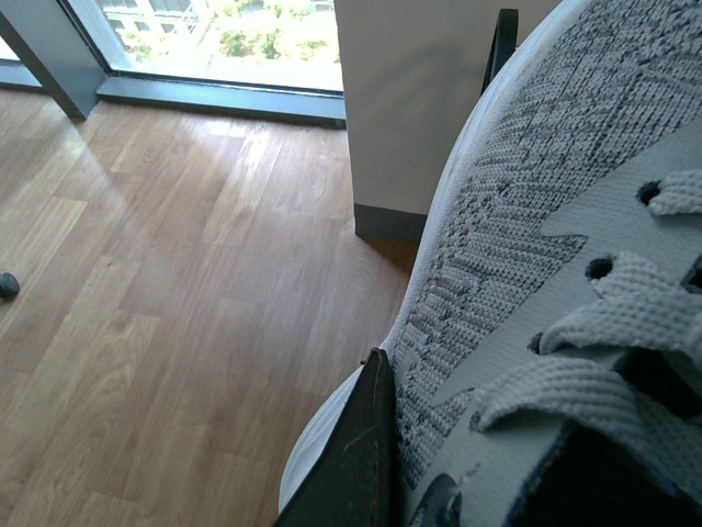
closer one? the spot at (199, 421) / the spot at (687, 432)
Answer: spot at (687, 432)
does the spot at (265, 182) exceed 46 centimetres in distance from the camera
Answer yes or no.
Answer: yes
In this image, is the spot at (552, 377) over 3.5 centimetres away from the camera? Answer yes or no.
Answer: yes
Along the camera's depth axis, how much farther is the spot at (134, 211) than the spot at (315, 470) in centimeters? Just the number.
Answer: 95.9
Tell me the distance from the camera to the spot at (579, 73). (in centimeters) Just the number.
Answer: 9.1
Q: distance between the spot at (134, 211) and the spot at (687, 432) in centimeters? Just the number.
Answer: 112.6
